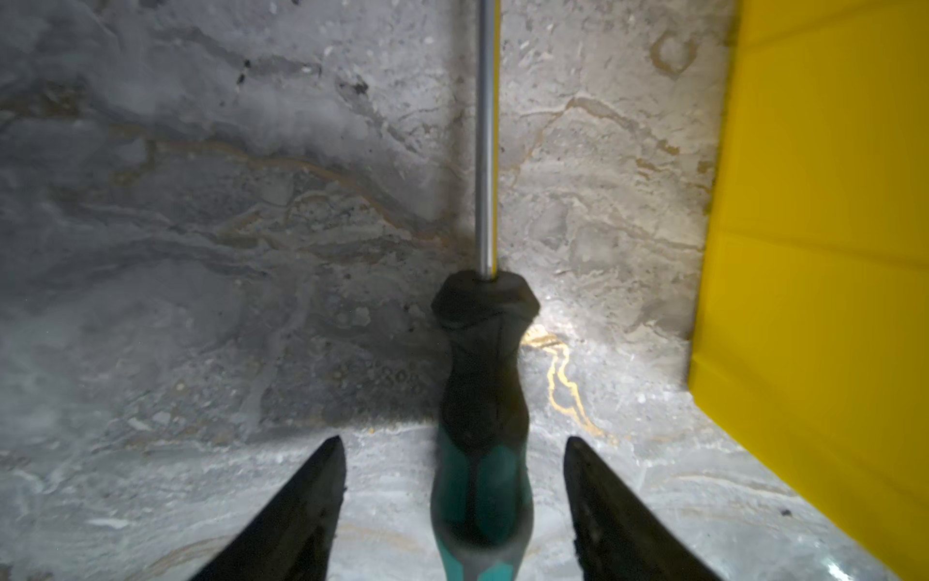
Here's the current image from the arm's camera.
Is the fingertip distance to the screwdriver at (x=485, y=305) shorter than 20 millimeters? nope
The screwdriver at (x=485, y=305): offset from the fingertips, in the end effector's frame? 7 millimeters right, 46 millimeters up and 8 millimeters forward
